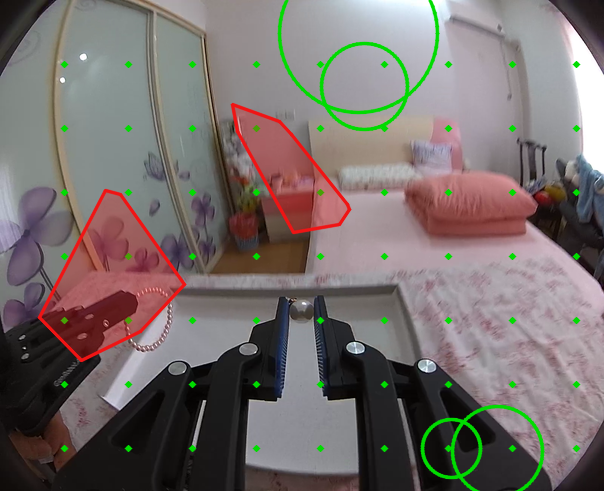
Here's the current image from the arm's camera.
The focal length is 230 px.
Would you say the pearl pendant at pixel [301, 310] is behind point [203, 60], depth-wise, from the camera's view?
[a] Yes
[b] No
[b] No
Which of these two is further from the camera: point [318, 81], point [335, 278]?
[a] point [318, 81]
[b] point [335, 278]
[a] point [318, 81]
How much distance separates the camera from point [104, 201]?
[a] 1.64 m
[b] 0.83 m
[b] 0.83 m
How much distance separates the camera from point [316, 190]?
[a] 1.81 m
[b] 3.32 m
[a] 1.81 m
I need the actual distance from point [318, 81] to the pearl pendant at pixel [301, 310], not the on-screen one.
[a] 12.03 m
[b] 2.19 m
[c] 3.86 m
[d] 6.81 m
[b] 2.19 m
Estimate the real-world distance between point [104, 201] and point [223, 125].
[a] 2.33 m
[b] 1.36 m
[b] 1.36 m
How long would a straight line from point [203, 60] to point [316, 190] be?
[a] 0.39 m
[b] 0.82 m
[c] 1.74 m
[c] 1.74 m
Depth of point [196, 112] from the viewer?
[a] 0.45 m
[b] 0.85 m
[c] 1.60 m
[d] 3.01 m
[c] 1.60 m
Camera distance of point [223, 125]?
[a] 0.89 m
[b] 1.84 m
[b] 1.84 m
